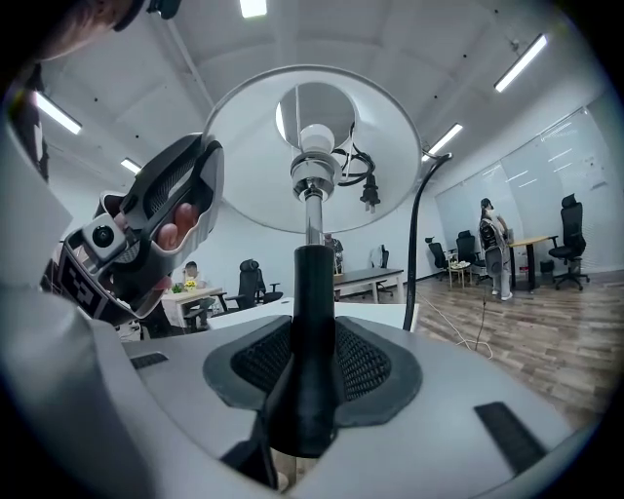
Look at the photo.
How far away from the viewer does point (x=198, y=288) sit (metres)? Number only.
2.153
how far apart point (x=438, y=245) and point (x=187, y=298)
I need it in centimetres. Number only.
572.1
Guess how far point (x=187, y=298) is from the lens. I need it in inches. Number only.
58.3
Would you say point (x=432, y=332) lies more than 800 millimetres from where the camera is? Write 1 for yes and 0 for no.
1
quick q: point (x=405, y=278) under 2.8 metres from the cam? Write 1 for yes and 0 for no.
0
